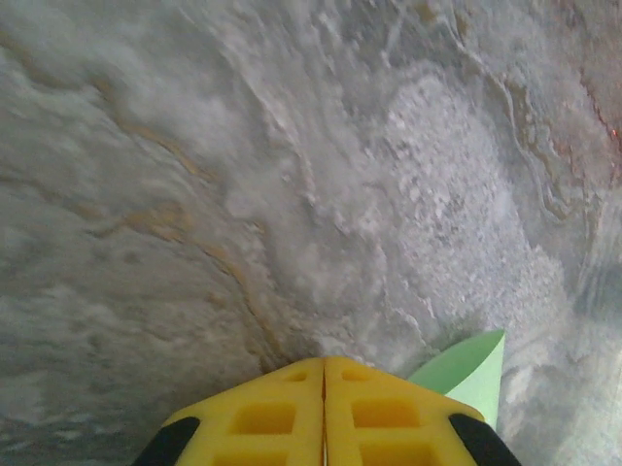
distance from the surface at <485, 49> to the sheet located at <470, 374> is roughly 10 centimeters
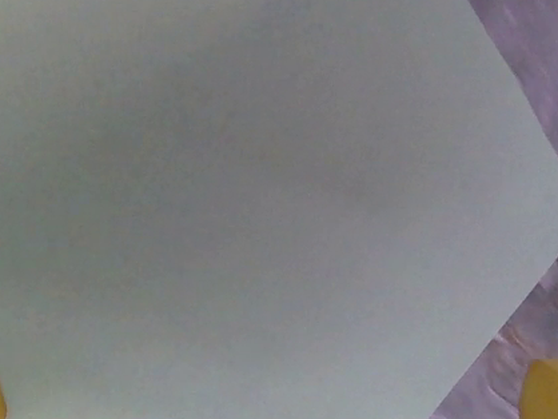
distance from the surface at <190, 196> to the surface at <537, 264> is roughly 10 centimeters
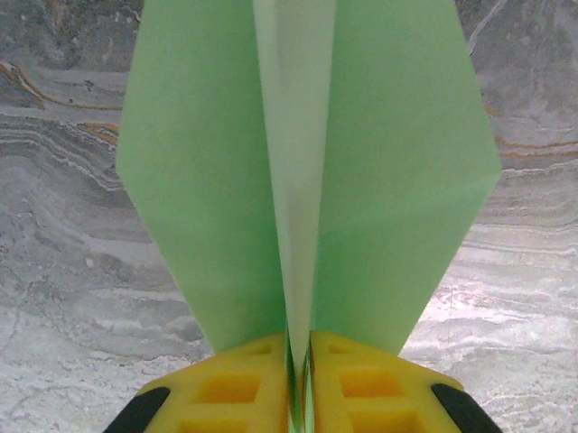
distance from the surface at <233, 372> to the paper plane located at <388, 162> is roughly 5 centimeters
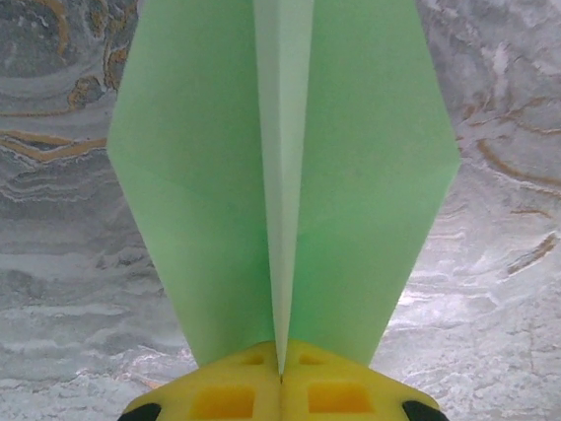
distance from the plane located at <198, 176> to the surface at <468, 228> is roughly 10 centimeters
